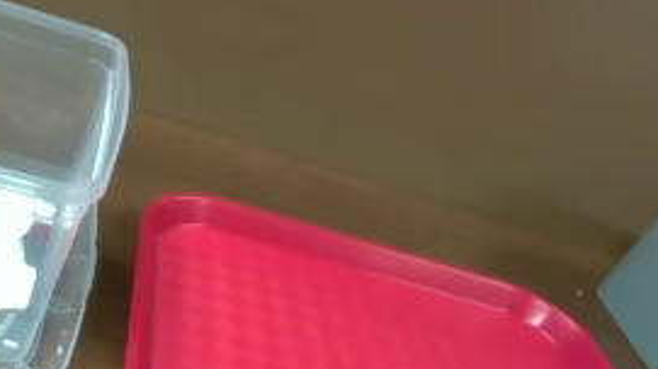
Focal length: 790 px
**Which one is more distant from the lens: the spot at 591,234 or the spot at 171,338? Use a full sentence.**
For the spot at 591,234 versus the spot at 171,338, the deeper object is the spot at 591,234.

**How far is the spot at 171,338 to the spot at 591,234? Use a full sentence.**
A string stretched from the spot at 171,338 to the spot at 591,234 would measure 44.9 cm.

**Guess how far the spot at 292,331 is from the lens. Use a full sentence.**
In this image, the depth of the spot at 292,331 is roughly 43.6 cm.

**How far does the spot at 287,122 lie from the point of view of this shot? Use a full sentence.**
Looking through the camera, the spot at 287,122 is about 63.4 cm away.

